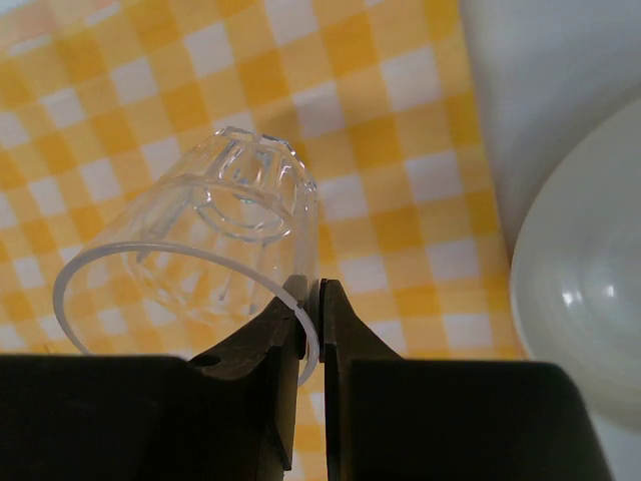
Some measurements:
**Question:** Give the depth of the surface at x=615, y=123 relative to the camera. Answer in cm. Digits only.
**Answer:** 18.8

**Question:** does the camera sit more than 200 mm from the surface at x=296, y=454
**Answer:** No

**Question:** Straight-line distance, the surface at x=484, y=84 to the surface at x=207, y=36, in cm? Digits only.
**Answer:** 15.3

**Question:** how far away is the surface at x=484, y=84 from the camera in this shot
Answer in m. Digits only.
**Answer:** 0.202

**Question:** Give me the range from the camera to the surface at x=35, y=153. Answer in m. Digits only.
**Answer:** 0.265

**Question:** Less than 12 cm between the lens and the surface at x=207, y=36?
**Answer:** No

